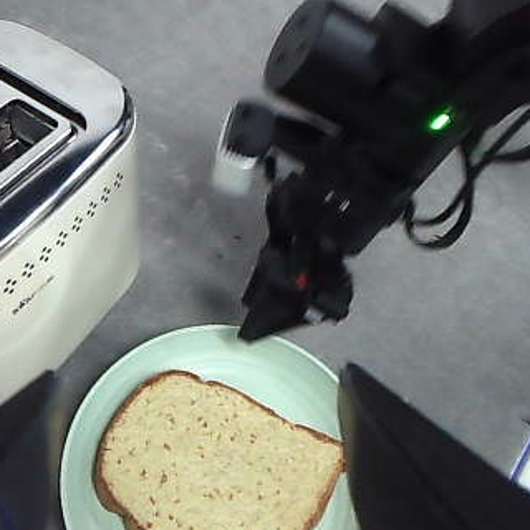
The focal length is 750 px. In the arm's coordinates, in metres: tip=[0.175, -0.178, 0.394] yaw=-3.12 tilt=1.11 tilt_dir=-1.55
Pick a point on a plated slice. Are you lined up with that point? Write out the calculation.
Plated slice: pixel (216, 474)
Spot straight below the gripper: below the image
Gap right in the image ≈ 0.005 m
Gap up in the image ≈ 0.143 m
Image right, in the arm's axes = (cos(yaw), sin(yaw)) = (cos(-3.12), sin(-3.12)) = (-1.000, -0.022)
Image up, in the arm's axes = (-sin(yaw), cos(yaw)) = (0.022, -1.000)
Move = gap right × image right + gap up × image up = 0.005 × (-1.000, -0.022) + 0.143 × (0.022, -1.000) = (-0.002, -0.143) m
New position = tip + move = (0.175, -0.178) + (-0.002, -0.143) = (0.173, -0.321) m
Length of the move = √((-0.002)² + (-0.143)²) = 0.143 m
Lined up (within 0.02 m)? 0.143 ≥ 0.02, so no
